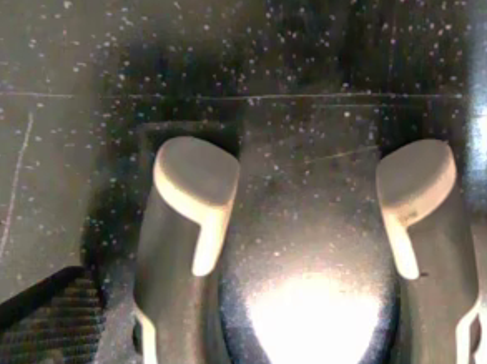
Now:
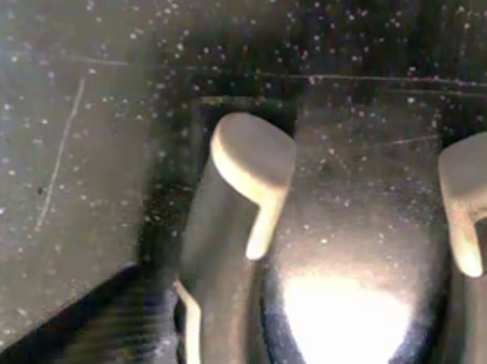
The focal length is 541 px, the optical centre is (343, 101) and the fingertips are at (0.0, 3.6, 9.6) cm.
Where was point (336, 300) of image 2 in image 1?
[296, 310]
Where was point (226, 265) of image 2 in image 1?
[176, 283]
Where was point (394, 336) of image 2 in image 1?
[355, 341]
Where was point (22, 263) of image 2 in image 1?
out of view
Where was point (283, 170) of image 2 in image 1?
[222, 190]
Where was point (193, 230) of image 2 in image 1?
[143, 252]
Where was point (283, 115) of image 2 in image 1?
[226, 136]
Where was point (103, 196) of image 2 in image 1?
[60, 224]
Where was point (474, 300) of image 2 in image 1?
[416, 301]
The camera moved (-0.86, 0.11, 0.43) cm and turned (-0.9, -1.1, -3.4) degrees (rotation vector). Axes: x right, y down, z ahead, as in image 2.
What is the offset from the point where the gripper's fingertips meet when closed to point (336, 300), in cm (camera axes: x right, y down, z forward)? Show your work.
In image 1: (296, 310)
Lens distortion: small
With the camera's turn undone = (296, 310) rotated by (0.9, 1.1, 3.4) degrees = (295, 297)
Parallax in x = 295 − 336 = -41 px
Pixels from centre = 295 − 343 = -48 px
Depth = (focal length × move right − pixels from centre × move ahead) ÷ parallax = (541 × (-0.86) − (-48) × 0.43) ÷ (-41) = (-465.26 − (-20.64)) ÷ (-41) = -444.62 ÷ (-41) = 10.8 cm
Right of the camera = (x − centre x) × depth ÷ focal length = (336 − 343) × 10.8 ÷ 541 = -0.1 cm
Down from the camera = (y − centre y) × depth ÷ focal length = (300 − 101) × 10.8 ÷ 541 = 4.0 cm
Offset = (right, down, depth) − fingertips = (-0.1, 4.0, 10.8) − (0.0, 3.6, 9.6) = (-0.1, 0.4, 1.2) cm
Between the fingers? maybe
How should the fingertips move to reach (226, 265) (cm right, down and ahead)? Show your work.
In image 1: (176, 283)
Lens distortion: small
With the camera's turn undone = (176, 283) rotated by (0.9, 1.1, 3.4) degrees = (178, 263)
Parallax in x = 178 − 226 = -48 px
Pixels from centre = 178 − 343 = -165 px
Depth = (focal length × move right − pixels from centre × move ahead) ÷ parallax = (541 × (-0.86) − (-165) × 0.43) ÷ (-48) = (-465.26 − (-70.95)) ÷ (-48) = -394.31 ÷ (-48) = 8.2 cm
Right of the camera = (x − centre x) × depth ÷ focal length = (226 − 343) × 8.2 ÷ 541 = -1.8 cm
Down from the camera = (y − centre y) × depth ÷ focal length = (265 − 101) × 8.2 ÷ 541 = 2.5 cm
Offset = (right, down, depth) − fingertips = (-1.8, 2.5, 8.2) − (0.0, 3.6, 9.6) = (-1.8, -1.1, -1.4) cm
Between the fingers? maybe
